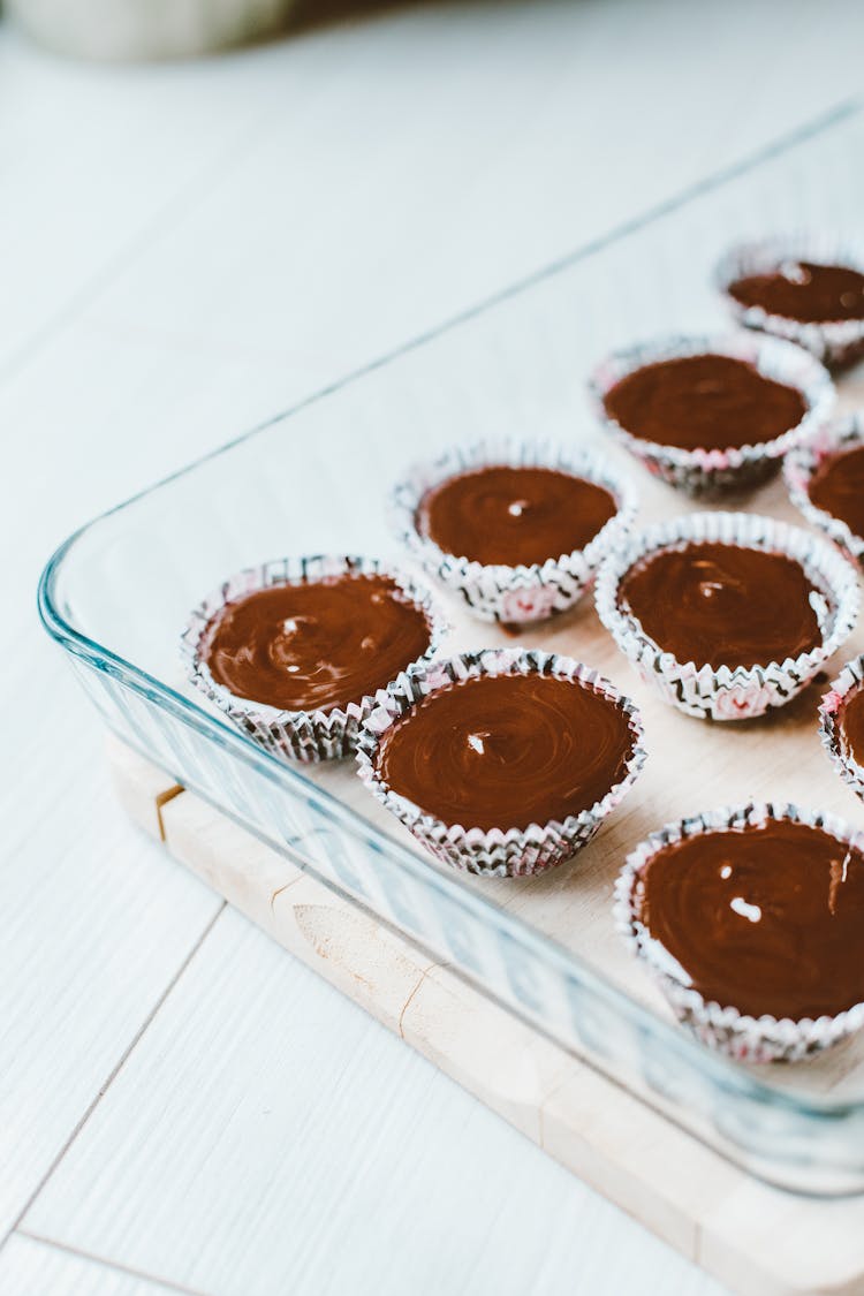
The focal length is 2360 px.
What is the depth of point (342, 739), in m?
0.595
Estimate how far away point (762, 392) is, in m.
0.702
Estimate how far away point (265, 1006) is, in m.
0.568
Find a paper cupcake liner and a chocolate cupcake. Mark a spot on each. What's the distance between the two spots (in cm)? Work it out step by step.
Paper cupcake liner: pixel (498, 840), depth ~ 55.0 cm
Chocolate cupcake: pixel (500, 757), depth ~ 57.1 cm
Difference in the image plane ~ 1.8 cm
Depth difference = 57.1 - 55.0 = 2.1 cm
Straight-line distance = sqrt(difference in the image plane**2 + depth difference**2) = sqrt(1.8**2 + 2.1**2) = 2.8 cm
